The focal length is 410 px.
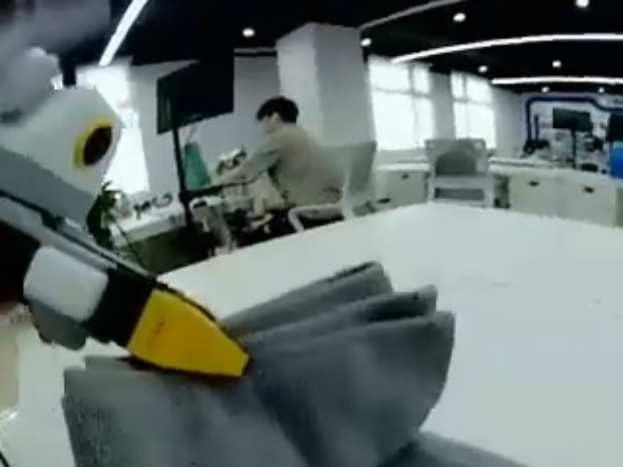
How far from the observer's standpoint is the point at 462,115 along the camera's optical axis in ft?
18.739

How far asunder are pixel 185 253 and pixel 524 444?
210.0cm

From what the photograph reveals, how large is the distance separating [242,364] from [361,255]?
58.5cm

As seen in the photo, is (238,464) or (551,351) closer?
(238,464)

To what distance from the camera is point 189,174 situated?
1934 mm

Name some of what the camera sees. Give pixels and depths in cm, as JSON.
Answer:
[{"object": "grey towel", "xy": [277, 413], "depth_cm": 16.0}]

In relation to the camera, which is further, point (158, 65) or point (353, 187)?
point (158, 65)

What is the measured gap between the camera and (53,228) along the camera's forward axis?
6.91 inches

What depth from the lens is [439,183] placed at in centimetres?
282.9

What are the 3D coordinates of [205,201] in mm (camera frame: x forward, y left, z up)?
(2201, 574, 193)

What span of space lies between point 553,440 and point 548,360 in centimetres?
11.3

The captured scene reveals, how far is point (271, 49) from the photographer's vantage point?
4.629 m

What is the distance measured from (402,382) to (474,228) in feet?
2.533

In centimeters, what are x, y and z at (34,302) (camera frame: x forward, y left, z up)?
(13.2, 10.8, -1.8)

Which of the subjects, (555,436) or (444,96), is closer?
(555,436)

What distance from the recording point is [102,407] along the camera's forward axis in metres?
0.129

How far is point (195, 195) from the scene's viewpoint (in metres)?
1.950

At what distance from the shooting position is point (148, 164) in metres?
4.027
